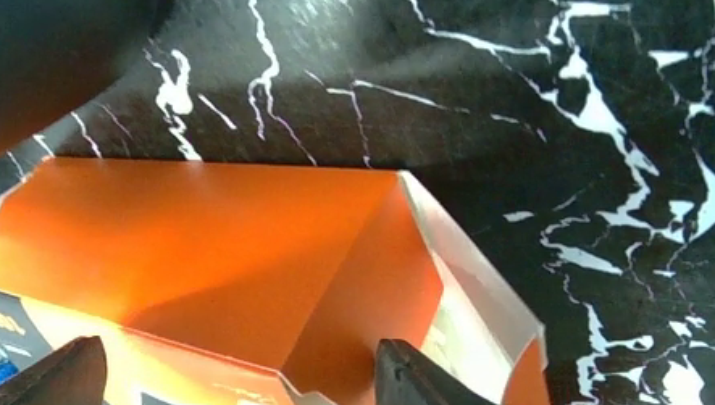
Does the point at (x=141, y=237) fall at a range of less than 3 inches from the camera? No.
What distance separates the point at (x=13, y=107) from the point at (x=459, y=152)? 3.4 inches.
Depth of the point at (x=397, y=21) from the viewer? 5.1 inches.
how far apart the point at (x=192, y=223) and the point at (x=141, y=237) 0.6 inches.
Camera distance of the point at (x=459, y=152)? 5.8 inches.
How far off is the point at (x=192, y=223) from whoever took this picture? 6.5 inches.
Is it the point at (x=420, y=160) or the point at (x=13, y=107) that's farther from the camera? The point at (x=420, y=160).
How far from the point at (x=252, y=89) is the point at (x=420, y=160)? 1.6 inches.
